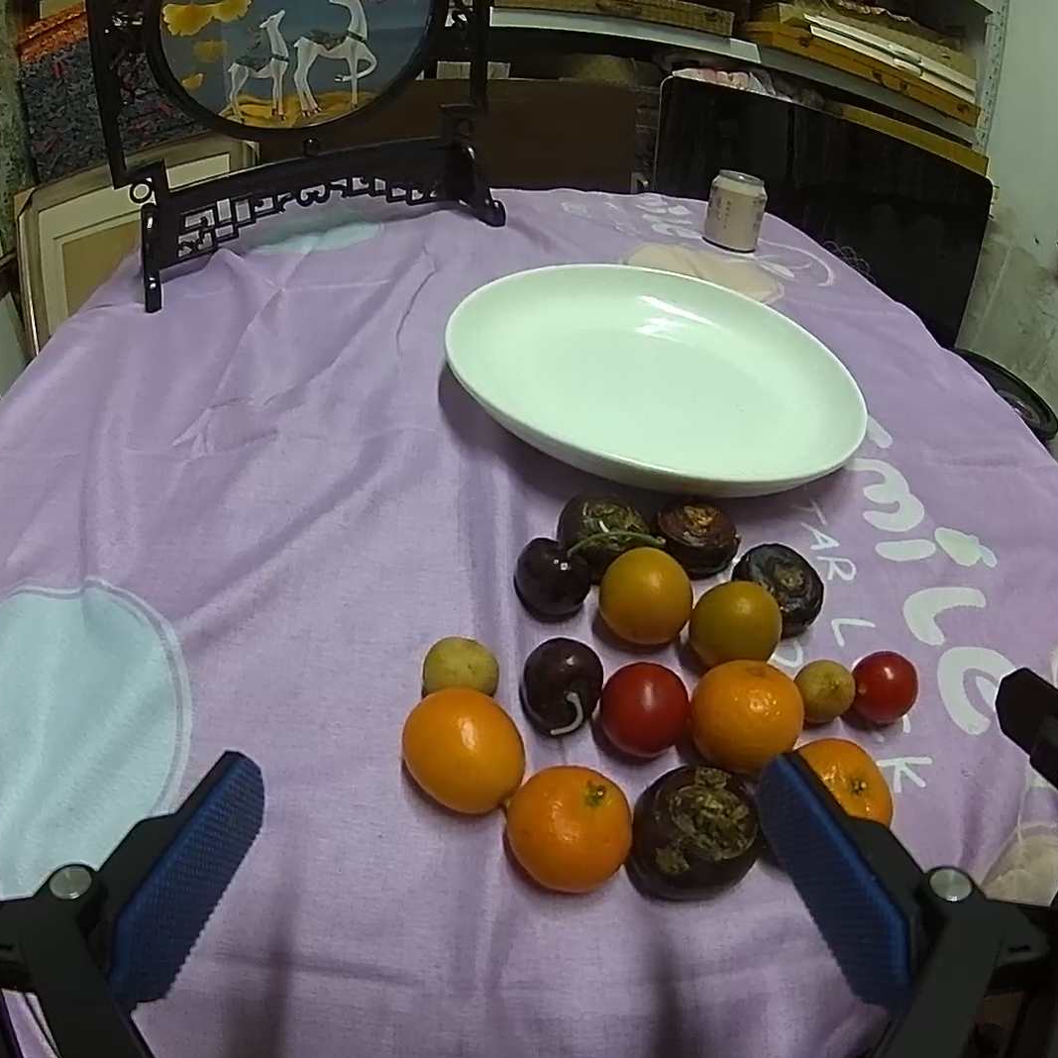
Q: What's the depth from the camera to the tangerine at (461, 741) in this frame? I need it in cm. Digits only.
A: 17.4
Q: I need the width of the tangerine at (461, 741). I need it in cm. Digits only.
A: 3.9
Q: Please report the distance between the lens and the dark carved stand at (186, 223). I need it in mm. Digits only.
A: 481
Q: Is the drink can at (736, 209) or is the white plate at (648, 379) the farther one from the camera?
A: drink can
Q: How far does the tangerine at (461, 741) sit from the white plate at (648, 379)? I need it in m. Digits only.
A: 0.268
